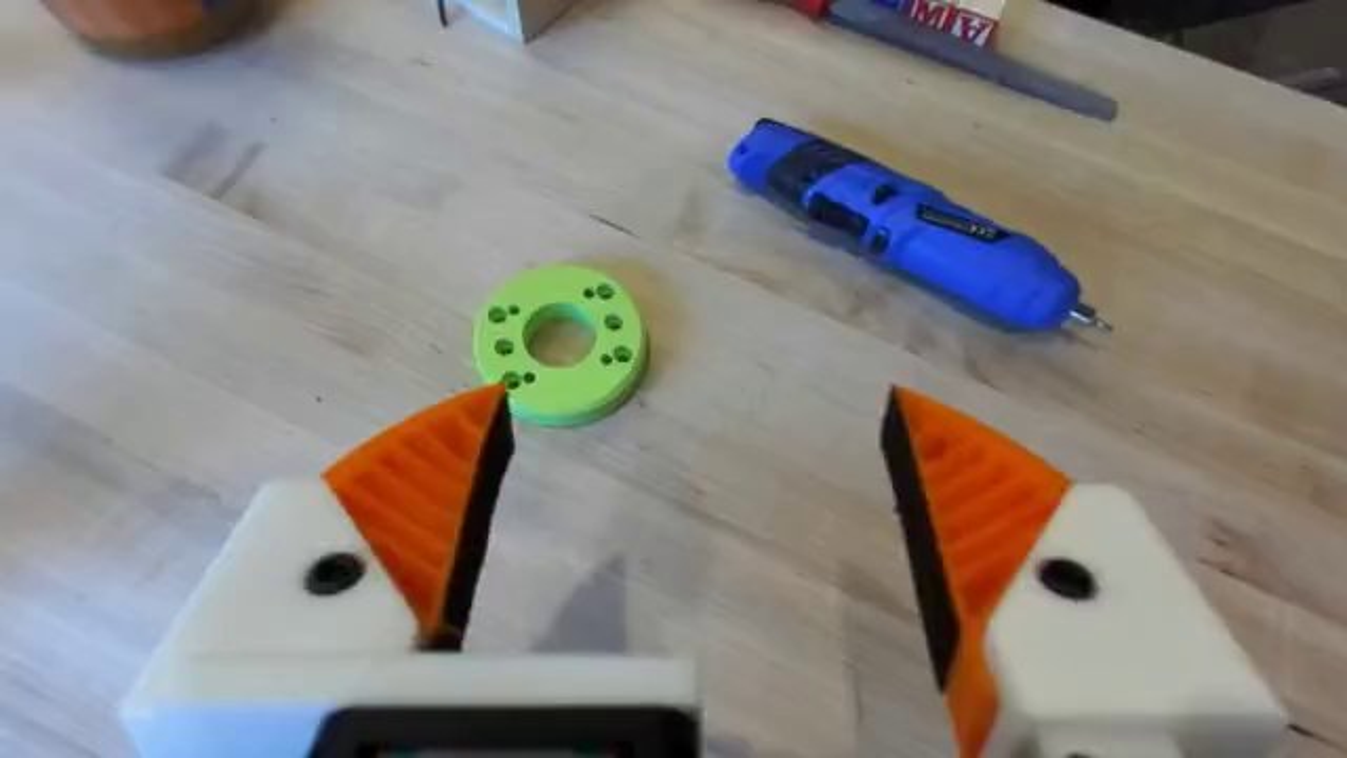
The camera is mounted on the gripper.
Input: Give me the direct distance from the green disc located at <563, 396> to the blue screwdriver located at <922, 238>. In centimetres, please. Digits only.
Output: 20.8
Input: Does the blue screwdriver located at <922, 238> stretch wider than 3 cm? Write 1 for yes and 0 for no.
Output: 1
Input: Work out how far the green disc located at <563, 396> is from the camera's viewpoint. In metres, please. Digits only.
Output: 0.383
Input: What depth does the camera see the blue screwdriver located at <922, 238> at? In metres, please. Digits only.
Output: 0.412
